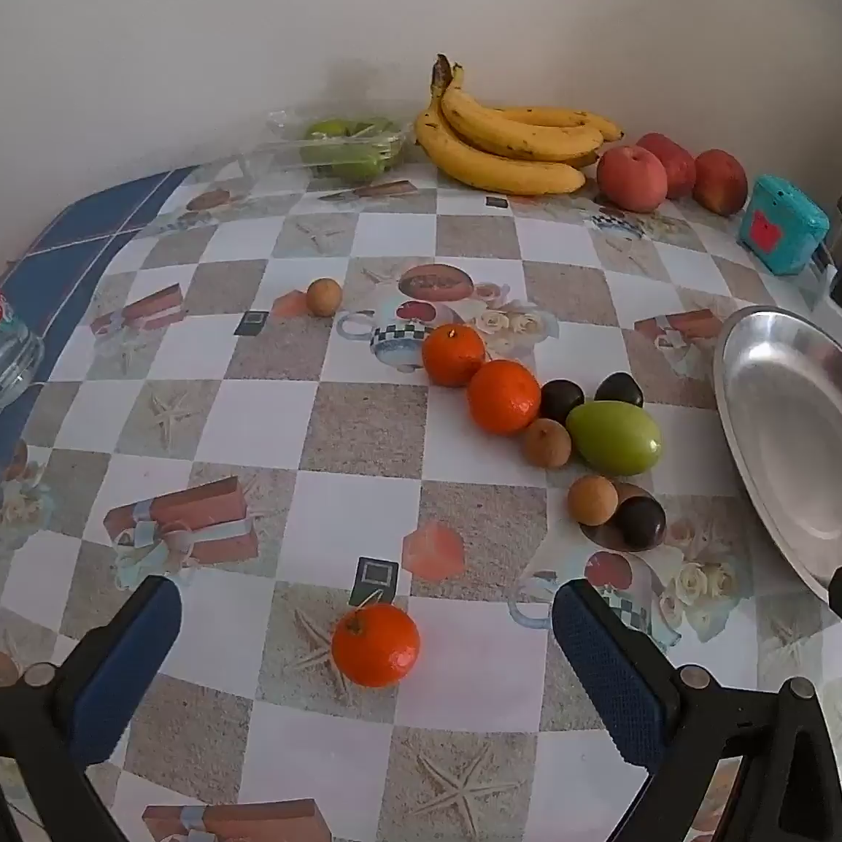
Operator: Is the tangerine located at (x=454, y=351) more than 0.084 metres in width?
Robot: No
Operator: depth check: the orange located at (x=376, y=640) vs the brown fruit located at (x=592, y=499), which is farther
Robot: brown fruit
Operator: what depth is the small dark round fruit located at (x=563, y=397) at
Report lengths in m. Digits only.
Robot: 0.227
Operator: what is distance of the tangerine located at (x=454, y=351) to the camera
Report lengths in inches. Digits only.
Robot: 9.5
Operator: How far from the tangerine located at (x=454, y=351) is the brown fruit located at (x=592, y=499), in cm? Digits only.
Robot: 10.9
